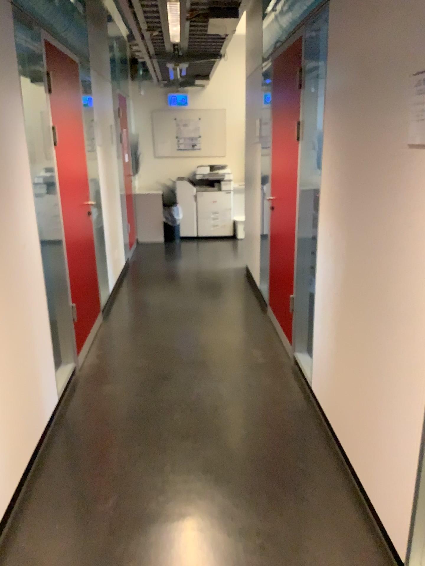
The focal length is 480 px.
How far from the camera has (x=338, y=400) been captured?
2346mm

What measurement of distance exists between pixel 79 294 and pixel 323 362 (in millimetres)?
1841

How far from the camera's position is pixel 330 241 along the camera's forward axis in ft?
7.91

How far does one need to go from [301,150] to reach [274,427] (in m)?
1.72

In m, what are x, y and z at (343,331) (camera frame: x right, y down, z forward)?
(0.62, 0.26, 2.24)

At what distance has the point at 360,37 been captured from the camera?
1.90m

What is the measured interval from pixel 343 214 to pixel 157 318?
7.86 ft

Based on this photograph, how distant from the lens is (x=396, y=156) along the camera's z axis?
1596 millimetres

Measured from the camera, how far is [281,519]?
1.98 m

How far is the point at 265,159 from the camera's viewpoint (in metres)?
4.59

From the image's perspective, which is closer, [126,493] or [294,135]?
[126,493]

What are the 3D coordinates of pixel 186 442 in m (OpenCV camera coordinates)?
(-0.13, 0.87, 2.49)

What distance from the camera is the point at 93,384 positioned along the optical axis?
3.10 metres

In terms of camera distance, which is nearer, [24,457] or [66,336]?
[24,457]

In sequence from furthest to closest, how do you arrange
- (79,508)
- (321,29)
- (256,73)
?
(256,73) → (321,29) → (79,508)

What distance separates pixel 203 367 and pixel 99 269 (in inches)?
55.2

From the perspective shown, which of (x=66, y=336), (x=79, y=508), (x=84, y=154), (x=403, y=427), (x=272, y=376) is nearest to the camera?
(x=403, y=427)

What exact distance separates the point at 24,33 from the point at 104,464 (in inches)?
88.3

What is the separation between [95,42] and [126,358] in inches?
118

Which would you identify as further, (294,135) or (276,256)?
(276,256)

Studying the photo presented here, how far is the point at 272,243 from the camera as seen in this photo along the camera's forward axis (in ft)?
12.0

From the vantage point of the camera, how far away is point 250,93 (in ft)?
15.5

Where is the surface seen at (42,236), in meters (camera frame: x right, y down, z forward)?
(-0.98, -0.23, 2.76)
